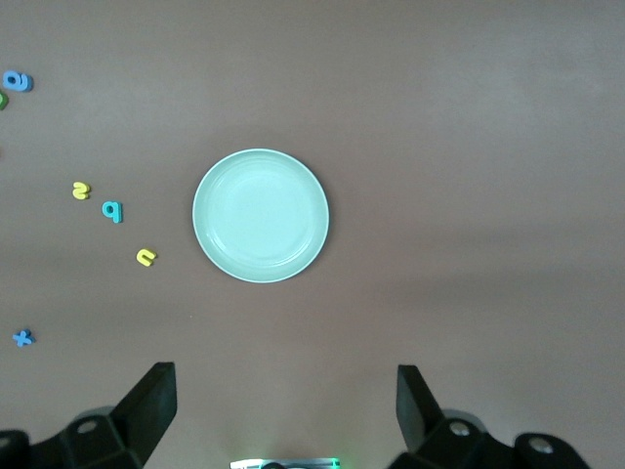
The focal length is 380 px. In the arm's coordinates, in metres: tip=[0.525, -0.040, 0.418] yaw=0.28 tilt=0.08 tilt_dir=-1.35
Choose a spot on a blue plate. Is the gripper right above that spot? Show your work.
Blue plate: at (261, 214)
Going straight down, the gripper lands at: (306, 221)
Error right in the picture ≈ -0.068 m
Error up in the picture ≈ 0.012 m
Picture right, in the arm's axes = (cos(yaw), sin(yaw)) = (cos(0.28), sin(0.28)) = (0.961, 0.276)
Picture up, in the arm's axes = (-sin(yaw), cos(yaw)) = (-0.276, 0.961)
Move = error right × picture right + error up × picture up = -0.068 × (0.961, 0.276) + 0.012 × (-0.276, 0.961) = (-0.069, -0.007) m
New position = tip + move = (0.525, -0.040) + (-0.069, -0.007) = (0.456, -0.047) m
Distance to move = √((-0.069)² + (-0.007)²) = 0.069 m
Lined up (within 0.02 m)? 0.069 ≥ 0.02, so no
